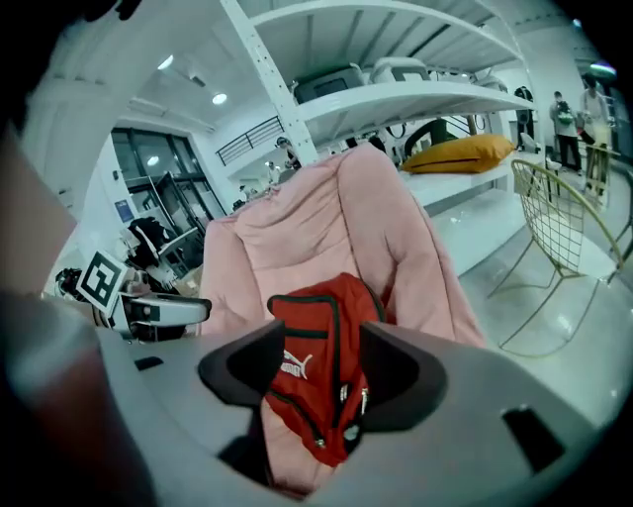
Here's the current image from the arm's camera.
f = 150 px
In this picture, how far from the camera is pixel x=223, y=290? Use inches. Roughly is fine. 16 in.
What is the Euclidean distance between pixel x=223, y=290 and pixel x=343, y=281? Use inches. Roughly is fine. 15 in.
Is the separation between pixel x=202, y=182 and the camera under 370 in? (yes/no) Yes.
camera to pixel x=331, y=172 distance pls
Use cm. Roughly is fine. 36 cm.
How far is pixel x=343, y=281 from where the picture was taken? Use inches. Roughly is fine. 11 in.
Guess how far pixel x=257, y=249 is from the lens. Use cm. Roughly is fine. 44 cm.
